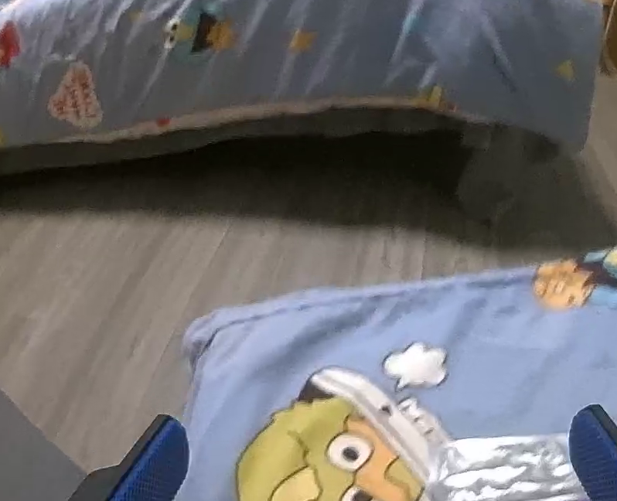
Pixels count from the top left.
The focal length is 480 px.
Camera-to-surface at (x=51, y=483) range? Measure in centimeters.
22.8 cm

Tell me the distance from the viewpoint to the surface at (x=253, y=496). Measure in centimeters.
26.3 cm

Please verify whether the lens is less than 50 cm from the surface at (x=508, y=448).
Yes

Estimate depth: the surface at (x=440, y=151). Measure in centimeters.
99.9 cm

Depth order question: does the surface at (x=390, y=321) come after the surface at (x=58, y=93) going away from the camera?
No

